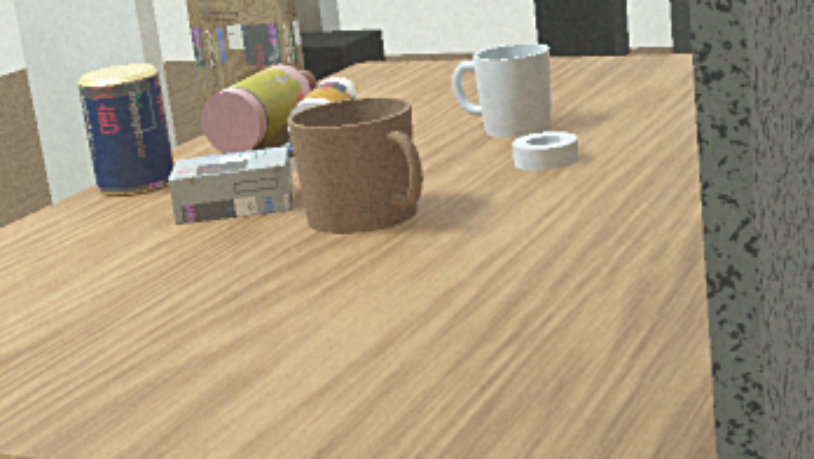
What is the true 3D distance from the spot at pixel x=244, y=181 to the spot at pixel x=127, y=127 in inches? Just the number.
6
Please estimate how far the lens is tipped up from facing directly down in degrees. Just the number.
73
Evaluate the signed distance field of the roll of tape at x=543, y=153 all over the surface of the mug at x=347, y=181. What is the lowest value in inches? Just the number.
5
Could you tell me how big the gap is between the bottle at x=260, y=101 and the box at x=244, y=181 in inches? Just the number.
6
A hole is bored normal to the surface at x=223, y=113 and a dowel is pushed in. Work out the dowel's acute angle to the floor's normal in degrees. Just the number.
90
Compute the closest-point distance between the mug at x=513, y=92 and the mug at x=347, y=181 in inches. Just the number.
8
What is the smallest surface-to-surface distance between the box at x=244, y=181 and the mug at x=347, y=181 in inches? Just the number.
1
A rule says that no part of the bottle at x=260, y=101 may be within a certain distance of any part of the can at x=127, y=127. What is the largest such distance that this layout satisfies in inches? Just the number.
3
